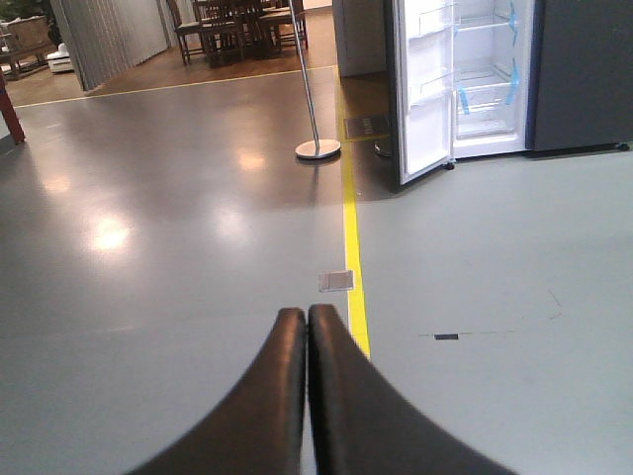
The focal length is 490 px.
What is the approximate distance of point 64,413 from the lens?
1322 millimetres

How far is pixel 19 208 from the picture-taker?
2.69m

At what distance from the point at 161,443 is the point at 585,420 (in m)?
0.96

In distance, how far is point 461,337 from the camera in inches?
53.12

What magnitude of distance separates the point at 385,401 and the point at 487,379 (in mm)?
1271

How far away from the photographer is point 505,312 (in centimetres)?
141.9

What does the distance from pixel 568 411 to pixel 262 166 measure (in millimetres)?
2093

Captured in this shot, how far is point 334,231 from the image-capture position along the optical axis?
2074mm

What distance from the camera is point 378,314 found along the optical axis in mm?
1543

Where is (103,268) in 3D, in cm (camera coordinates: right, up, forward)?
(-84.1, -21.9, 205.6)

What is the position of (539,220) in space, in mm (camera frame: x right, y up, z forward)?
(871, -14, 1827)

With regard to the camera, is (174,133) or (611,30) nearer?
(611,30)

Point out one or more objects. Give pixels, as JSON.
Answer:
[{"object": "fridge", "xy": [490, 80]}]

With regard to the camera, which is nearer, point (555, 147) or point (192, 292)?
point (192, 292)

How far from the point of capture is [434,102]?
212.7 cm

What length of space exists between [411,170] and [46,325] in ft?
5.15

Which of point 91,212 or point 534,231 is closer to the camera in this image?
point 534,231

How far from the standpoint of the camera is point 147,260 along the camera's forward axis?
2045 millimetres
